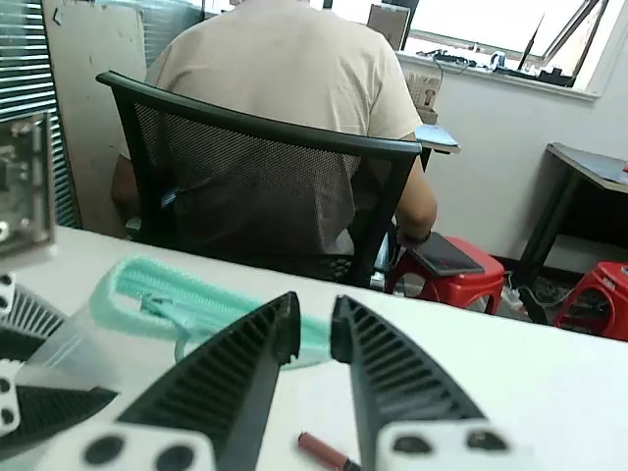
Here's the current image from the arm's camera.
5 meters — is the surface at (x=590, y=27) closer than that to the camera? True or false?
true

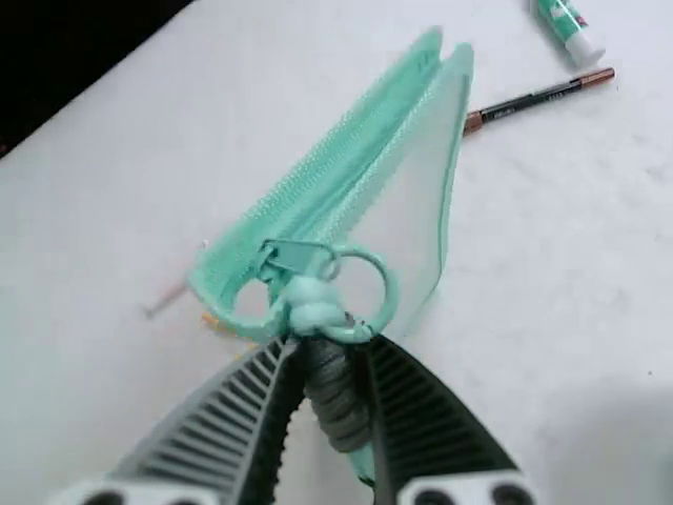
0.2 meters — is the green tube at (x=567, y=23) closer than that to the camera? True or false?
false

